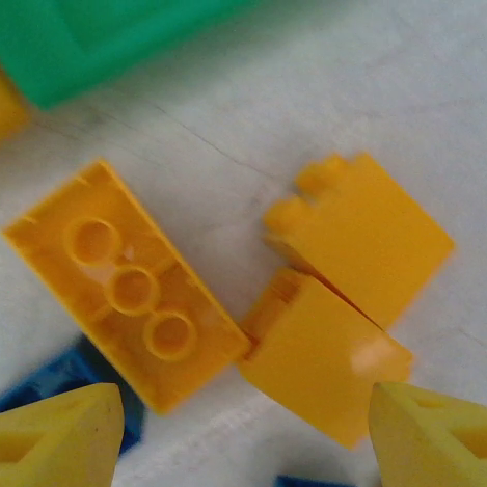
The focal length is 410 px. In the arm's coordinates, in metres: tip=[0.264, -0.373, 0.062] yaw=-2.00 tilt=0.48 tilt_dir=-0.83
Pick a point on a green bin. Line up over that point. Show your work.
Green bin: pixel (93, 43)
Spot straight below the gripper: (237, 389)
Gap right in the image ≈ -0.033 m
Gap up in the image ≈ 0.081 m
Image right, in the arm's axes = (cos(yaw), sin(yaw)) = (cos(-2.00), sin(-2.00)) = (-0.416, -0.909)
Image up, in the arm's axes = (-sin(yaw), cos(yaw)) = (0.909, -0.416)
Move = gap right × image right + gap up × image up = -0.033 × (-0.416, -0.909) + 0.081 × (0.909, -0.416) = (0.087, -0.004) m
New position = tip + move = (0.264, -0.373) + (0.087, -0.004) = (0.351, -0.377) m
Length of the move = √(0.087² + (-0.004)²) = 0.087 m
Lined up before moving (within 0.02 m)? 0.087 ≥ 0.02, so no
